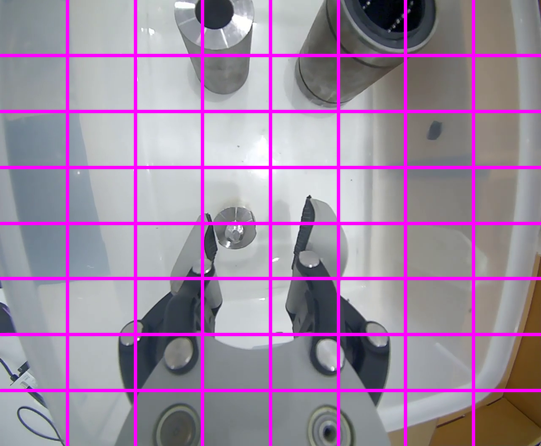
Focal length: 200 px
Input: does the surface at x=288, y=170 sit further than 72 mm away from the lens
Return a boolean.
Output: true
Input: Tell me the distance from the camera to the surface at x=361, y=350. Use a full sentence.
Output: The picture puts the surface at x=361, y=350 at a depth of 64 mm.
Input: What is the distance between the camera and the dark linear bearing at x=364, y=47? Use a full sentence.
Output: The camera is separated from the dark linear bearing at x=364, y=47 by 82 mm.
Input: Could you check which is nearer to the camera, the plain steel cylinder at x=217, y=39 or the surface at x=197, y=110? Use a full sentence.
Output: Looking at the plain steel cylinder at x=217, y=39 and the surface at x=197, y=110, what sits nearer the lens is the plain steel cylinder at x=217, y=39.
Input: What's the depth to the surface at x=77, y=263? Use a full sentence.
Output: From the lens, the surface at x=77, y=263 is about 149 mm away.
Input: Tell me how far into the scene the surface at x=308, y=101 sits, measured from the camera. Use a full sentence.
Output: From the viewpoint of this photo, the surface at x=308, y=101 is 148 mm away.
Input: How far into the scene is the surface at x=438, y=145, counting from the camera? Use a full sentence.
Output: Relative to the camera, the surface at x=438, y=145 sits at a depth of 106 mm.
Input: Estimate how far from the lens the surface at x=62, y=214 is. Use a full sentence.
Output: The picture puts the surface at x=62, y=214 at a depth of 142 mm.
